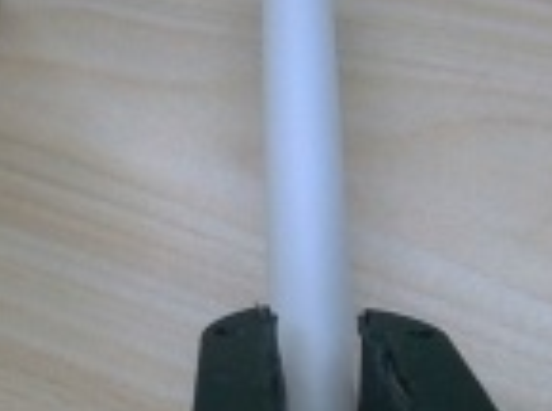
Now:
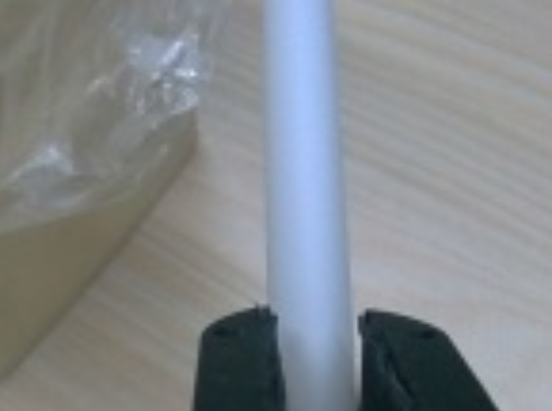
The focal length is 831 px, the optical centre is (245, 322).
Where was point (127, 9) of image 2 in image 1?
out of view
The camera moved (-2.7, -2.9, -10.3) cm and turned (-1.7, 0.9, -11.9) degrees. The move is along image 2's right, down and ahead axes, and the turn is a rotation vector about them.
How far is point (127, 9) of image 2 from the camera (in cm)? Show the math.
In image 1: out of view, so can't triangulate
Depth by eye ≈ 19.9 cm
